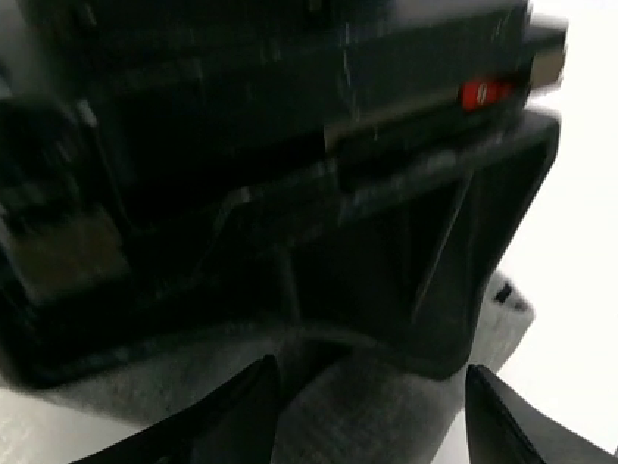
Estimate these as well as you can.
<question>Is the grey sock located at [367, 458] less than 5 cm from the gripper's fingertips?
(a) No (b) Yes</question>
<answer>b</answer>
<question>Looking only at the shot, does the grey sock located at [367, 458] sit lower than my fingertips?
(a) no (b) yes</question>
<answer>b</answer>
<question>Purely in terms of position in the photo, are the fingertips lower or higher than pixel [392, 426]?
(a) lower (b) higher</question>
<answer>b</answer>
